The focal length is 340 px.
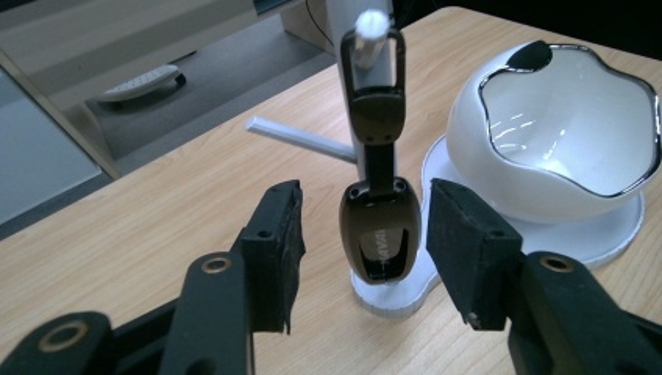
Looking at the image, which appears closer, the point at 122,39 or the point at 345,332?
the point at 345,332

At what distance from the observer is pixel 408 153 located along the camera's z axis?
349mm

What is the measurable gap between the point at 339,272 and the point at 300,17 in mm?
1902

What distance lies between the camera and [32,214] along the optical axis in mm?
1292

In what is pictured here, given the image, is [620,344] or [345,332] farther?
[345,332]

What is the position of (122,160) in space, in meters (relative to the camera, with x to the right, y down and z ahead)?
(-0.925, -0.123, 1.493)

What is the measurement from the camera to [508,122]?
0.932ft

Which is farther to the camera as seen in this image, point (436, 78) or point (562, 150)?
point (436, 78)

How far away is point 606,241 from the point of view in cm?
24.1

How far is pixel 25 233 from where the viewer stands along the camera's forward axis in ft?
1.19

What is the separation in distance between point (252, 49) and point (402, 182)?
6.872 ft

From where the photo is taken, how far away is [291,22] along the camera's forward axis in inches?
78.50

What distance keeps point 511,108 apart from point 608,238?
11.9cm

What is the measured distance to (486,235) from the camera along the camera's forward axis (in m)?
0.07

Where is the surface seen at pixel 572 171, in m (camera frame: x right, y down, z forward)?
(0.196, -0.014, 0.274)

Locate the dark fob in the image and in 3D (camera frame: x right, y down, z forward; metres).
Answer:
(380, 227), at (0.023, 0.019, 0.163)

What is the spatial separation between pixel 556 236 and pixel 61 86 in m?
1.45

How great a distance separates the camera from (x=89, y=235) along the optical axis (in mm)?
346
